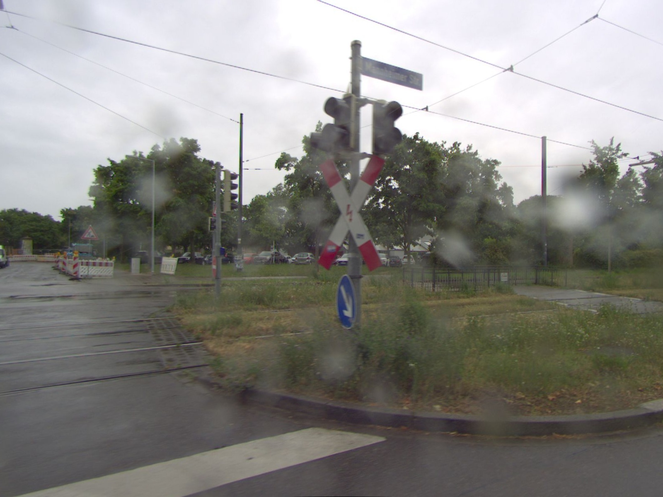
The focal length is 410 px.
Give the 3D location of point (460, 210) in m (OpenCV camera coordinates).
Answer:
(9.21, -2.59, 28.81)

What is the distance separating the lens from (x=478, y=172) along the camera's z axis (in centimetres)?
3152

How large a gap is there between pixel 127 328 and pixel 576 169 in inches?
1085

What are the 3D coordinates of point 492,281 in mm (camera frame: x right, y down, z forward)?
(6344, 1262, 15871)

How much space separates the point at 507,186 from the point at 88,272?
2895 cm

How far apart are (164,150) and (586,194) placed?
26.3 metres

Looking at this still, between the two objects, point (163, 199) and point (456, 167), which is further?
point (456, 167)

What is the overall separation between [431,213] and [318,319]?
23760 millimetres

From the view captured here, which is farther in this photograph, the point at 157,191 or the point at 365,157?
the point at 157,191

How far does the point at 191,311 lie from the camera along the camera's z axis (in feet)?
30.9

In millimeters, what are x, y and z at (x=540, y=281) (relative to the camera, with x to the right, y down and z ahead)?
(10106, 1536, 19385)

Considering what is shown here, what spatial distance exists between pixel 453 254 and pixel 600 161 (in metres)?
12.4

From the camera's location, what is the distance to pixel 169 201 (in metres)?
28.2

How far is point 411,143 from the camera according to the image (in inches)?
171

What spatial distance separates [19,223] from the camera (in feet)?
268

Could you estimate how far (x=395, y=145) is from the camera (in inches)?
172

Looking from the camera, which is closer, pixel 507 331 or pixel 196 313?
pixel 507 331

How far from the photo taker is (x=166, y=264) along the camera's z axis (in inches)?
1009

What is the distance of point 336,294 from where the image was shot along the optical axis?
43.5 feet

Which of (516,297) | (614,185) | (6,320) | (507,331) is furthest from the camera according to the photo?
(614,185)

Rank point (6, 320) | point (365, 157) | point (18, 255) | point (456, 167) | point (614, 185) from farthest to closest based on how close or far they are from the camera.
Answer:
point (18, 255), point (456, 167), point (614, 185), point (6, 320), point (365, 157)

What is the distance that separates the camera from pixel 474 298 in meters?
12.6

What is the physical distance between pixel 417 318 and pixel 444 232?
3255 cm
